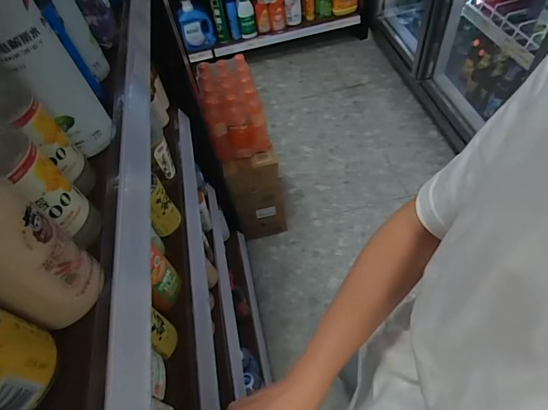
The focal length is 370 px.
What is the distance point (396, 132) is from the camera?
2.001 meters

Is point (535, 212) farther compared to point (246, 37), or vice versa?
point (246, 37)

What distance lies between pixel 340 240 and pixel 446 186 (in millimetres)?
1317

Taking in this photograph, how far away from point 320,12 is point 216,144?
1.649 m

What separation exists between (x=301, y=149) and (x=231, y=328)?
1.204 metres

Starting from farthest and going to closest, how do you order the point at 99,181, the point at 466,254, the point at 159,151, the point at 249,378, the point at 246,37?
1. the point at 246,37
2. the point at 249,378
3. the point at 159,151
4. the point at 99,181
5. the point at 466,254

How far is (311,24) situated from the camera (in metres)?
2.430

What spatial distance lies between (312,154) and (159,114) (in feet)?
3.876

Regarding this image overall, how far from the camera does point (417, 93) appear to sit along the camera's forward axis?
6.732 ft

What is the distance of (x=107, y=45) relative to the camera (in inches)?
20.69

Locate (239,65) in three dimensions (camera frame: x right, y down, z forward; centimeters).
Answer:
(-11.2, -45.7, 122.3)

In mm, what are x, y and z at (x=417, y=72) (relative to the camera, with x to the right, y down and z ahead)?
(752, -694, 1960)

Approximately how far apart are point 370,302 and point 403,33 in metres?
2.448

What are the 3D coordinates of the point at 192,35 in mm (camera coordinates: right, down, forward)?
(-496, -1034, 2275)

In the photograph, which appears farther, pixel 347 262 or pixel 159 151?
pixel 347 262

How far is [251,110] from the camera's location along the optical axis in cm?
115.1

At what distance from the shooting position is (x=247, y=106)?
3.741 ft

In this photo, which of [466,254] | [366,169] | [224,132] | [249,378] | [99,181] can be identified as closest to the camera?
[466,254]

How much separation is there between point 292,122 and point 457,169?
184.4 centimetres

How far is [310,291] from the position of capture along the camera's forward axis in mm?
1453

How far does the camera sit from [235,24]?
2.334m

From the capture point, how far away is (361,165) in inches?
73.53

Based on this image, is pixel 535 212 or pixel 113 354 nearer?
pixel 535 212
